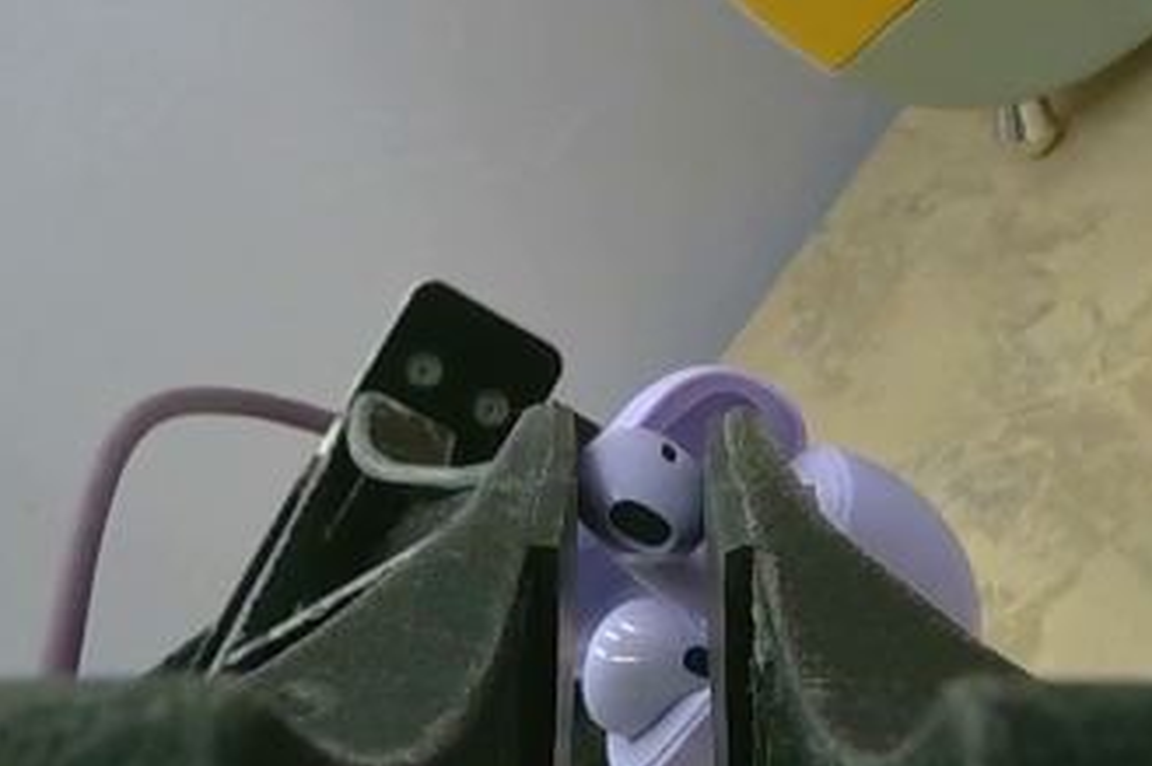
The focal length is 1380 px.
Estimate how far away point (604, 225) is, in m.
0.710
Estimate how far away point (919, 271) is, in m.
0.594
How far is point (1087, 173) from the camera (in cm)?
53.8
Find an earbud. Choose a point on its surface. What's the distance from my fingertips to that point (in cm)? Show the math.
Where the fingertips would meet: at (646, 437), depth: about 15.0 cm
Earbud: at (639, 473), depth: about 14.4 cm
Forward = object depth - fingertip depth = 14.4 - 15.0 = -0.6 cm
Right of the fingertips: about -0.1 cm
Down from the fingertips: about 0.3 cm
Straight-line distance = sqrt(forward^2 + right^2 + down^2) = sqrt((-0.6)^2 + (-0.1)^2 + 0.3^2) = 0.7 cm
